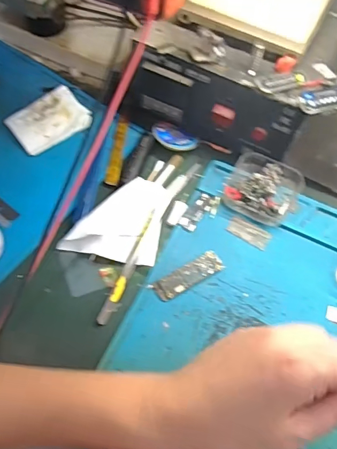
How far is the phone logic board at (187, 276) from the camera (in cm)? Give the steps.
Edge pixels: (155, 295), (219, 257)
Actual size ≈ 6.3 cm
Size in the image = √((219 − 155)² + (295 − 257)²) = 74 px
Focal length ≈ 420 px
Depth = focal length × actual size / size in the image = 420 × 6.3 / 74 = 35.8 cm
